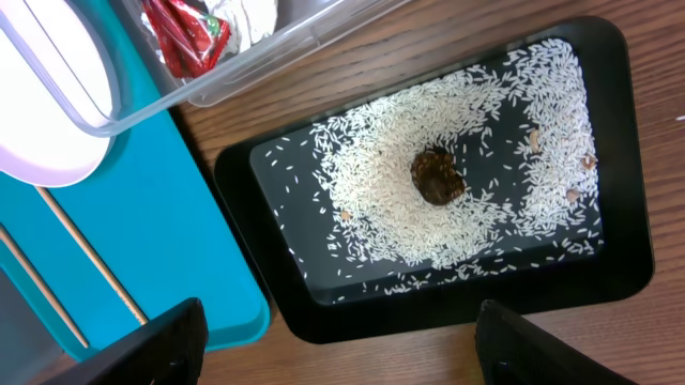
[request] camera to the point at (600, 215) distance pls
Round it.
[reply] 0.25 metres
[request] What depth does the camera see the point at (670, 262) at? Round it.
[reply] 0.26 metres
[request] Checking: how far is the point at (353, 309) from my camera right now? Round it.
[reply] 0.33 metres
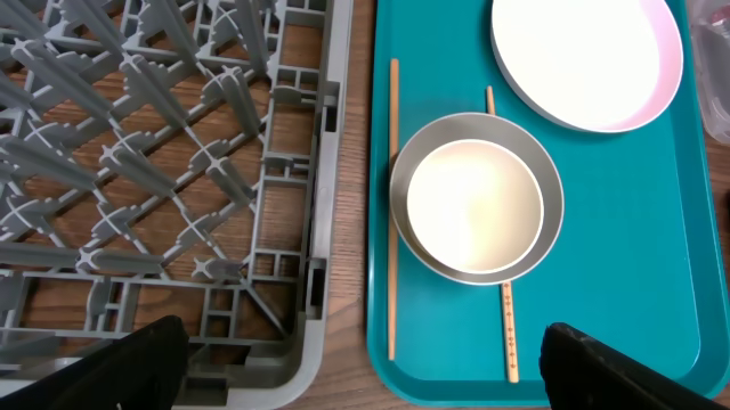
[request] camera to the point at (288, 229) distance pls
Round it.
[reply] 0.28 metres
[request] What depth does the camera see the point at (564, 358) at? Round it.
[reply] 0.09 metres
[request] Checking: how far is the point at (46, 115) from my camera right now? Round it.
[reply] 0.27 metres
